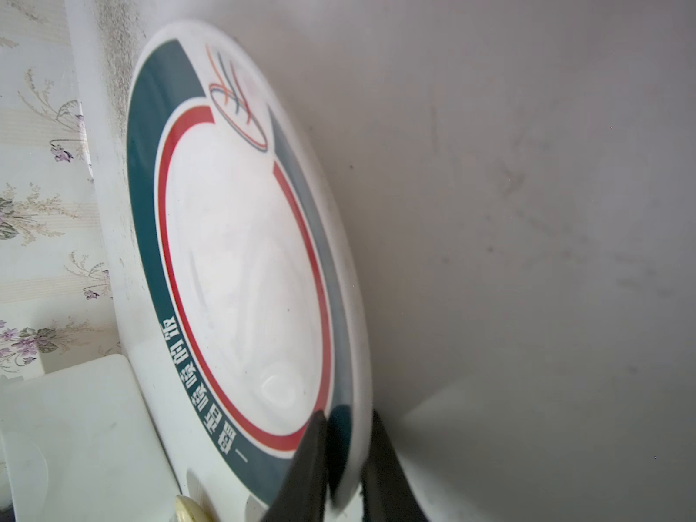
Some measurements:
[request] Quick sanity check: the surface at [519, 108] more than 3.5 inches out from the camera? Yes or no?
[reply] no
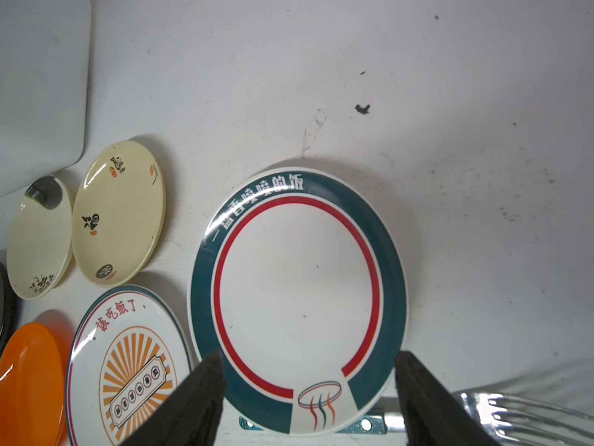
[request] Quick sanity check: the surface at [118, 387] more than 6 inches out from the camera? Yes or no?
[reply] yes
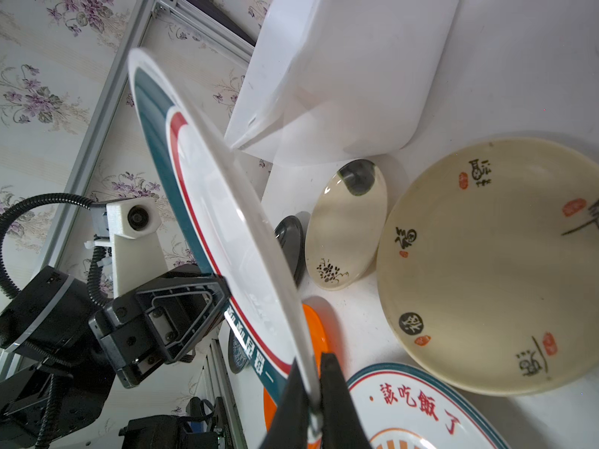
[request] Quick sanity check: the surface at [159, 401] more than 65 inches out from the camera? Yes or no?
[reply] no
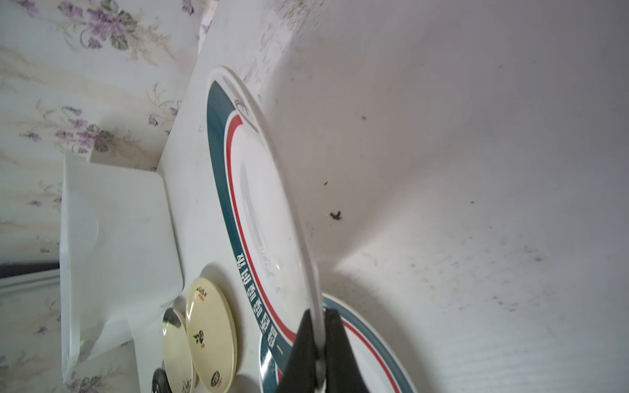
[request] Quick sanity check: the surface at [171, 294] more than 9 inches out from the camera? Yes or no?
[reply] yes
